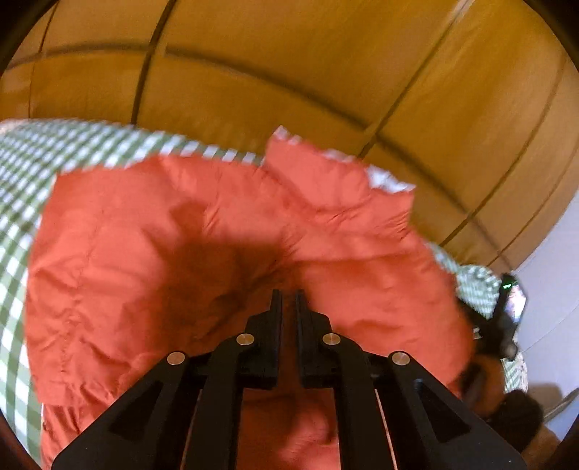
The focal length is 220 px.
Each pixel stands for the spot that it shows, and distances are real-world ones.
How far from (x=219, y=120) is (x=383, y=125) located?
0.268 meters

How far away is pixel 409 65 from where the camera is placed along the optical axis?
23.2 cm

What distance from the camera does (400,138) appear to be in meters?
0.326

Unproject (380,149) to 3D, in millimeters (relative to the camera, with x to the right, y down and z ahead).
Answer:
(157, -156, 343)

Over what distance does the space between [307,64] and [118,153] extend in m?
0.284

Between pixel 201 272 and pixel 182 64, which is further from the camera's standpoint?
pixel 182 64

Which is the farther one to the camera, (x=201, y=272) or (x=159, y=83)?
(x=159, y=83)

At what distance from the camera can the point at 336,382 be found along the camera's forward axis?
62 mm

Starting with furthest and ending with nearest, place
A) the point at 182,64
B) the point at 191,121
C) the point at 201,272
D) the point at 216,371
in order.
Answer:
the point at 191,121, the point at 182,64, the point at 201,272, the point at 216,371

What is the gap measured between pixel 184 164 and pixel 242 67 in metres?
0.185

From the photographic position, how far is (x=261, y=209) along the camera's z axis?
0.707 feet

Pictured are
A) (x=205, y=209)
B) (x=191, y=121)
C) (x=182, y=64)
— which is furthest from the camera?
(x=191, y=121)

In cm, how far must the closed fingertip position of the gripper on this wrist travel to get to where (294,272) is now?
4.7

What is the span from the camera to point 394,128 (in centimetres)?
31.5

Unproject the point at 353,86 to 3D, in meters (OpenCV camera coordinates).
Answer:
(0.096, -0.232, 0.271)

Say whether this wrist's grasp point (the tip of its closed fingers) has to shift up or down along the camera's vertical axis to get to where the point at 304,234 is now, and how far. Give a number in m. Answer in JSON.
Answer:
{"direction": "up", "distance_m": 0.039}

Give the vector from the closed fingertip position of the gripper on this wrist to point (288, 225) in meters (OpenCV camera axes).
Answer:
(-0.001, -0.048, 0.082)

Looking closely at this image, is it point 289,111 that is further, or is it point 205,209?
point 289,111

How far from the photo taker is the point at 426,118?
11.58 inches

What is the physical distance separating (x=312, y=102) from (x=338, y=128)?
6.0 cm

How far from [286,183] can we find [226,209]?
105 millimetres

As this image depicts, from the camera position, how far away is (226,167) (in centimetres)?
23.6

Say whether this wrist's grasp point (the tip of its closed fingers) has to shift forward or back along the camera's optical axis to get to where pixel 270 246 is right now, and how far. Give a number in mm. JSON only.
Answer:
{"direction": "forward", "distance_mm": 56}

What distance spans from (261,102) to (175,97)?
0.467 feet

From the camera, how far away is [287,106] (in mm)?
296

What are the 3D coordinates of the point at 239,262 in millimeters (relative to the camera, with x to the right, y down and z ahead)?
(-38, 17, 163)

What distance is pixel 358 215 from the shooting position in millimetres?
274
